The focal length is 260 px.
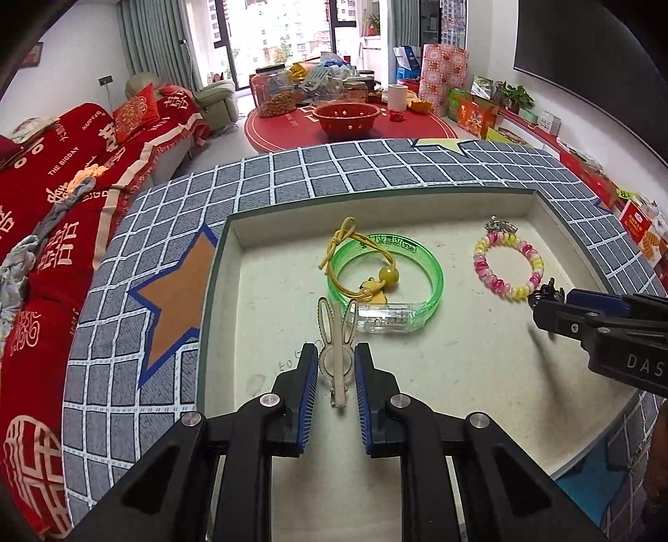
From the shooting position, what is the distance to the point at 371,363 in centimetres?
9.7

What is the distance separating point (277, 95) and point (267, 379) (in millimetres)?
996

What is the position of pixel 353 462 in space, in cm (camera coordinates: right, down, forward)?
(0.9, 9.5, 10.2)

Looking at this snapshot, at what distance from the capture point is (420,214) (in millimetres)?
200

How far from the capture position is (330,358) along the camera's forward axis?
0.418 ft

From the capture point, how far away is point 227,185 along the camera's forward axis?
28.7 cm

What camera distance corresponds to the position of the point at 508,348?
0.130 m

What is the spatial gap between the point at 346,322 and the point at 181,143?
5.980 ft

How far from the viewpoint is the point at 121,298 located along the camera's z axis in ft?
0.604

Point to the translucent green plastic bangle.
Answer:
[422, 259]

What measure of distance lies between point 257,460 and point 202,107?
2372 millimetres

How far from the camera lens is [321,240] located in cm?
20.0

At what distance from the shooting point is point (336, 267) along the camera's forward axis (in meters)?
0.170

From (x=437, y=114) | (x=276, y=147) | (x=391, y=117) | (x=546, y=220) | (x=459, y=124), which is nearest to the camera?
(x=546, y=220)

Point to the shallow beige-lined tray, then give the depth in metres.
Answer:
(234, 250), 0.184 metres

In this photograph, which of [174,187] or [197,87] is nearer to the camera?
[174,187]

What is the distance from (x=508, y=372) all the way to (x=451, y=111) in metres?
2.577

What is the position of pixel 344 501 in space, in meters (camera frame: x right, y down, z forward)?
(0.005, 0.113, 0.089)

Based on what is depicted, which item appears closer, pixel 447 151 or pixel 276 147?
pixel 447 151
